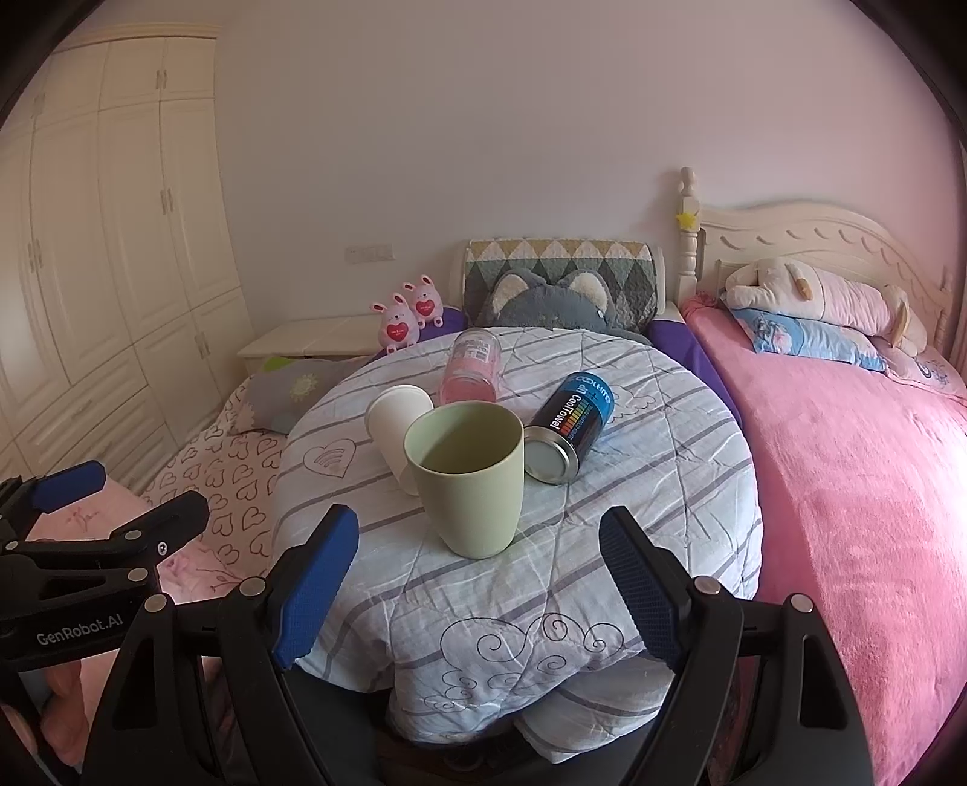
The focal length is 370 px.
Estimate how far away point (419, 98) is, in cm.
106.2
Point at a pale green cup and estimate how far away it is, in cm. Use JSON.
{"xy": [466, 479], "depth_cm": 21.1}
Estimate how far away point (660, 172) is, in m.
1.002
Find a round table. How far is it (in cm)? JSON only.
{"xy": [665, 483], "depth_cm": 30.9}
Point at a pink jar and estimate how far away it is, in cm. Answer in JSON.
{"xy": [471, 367], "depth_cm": 41.5}
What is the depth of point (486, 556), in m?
0.271
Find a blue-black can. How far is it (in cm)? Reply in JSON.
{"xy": [570, 427], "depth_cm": 31.4}
